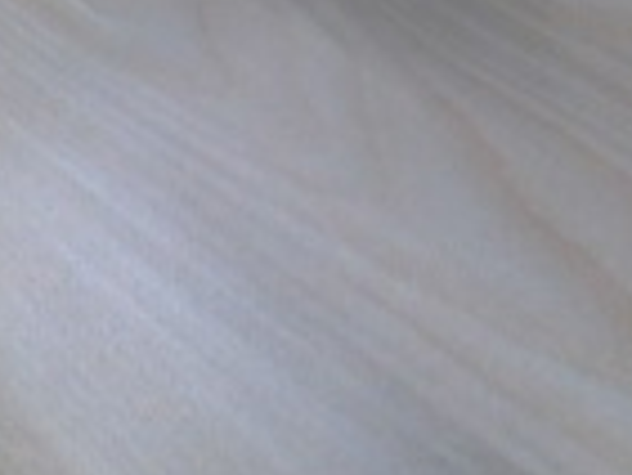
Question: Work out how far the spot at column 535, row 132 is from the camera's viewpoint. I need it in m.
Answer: It's about 0.184 meters away.

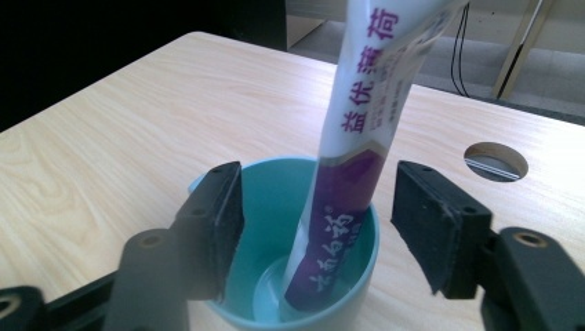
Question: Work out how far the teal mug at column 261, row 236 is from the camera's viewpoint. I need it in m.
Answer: It's about 0.197 meters away.

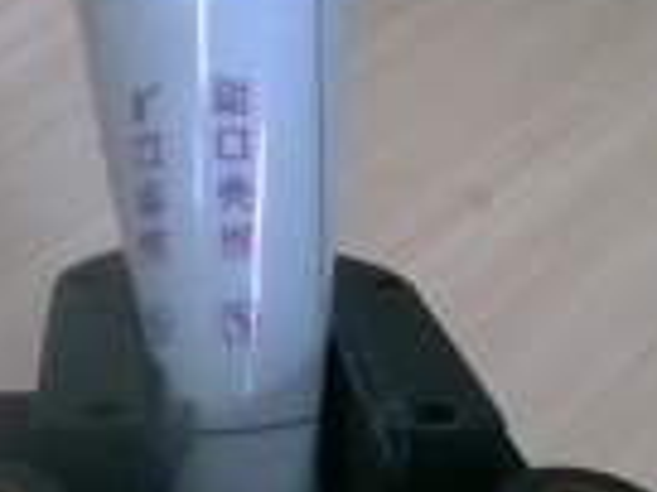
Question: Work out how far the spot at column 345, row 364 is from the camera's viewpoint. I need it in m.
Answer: It's about 0.088 meters away.

